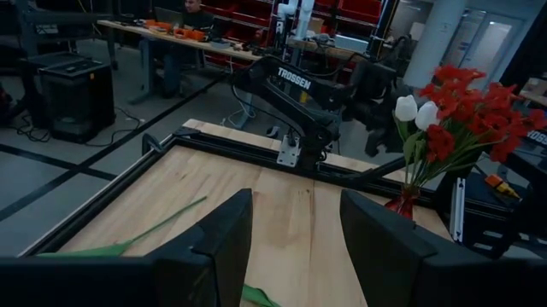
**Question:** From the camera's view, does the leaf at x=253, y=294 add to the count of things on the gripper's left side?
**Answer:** yes

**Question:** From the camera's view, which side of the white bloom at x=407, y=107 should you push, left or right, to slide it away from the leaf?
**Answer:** left

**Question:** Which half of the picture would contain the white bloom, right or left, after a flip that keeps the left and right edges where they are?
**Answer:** right

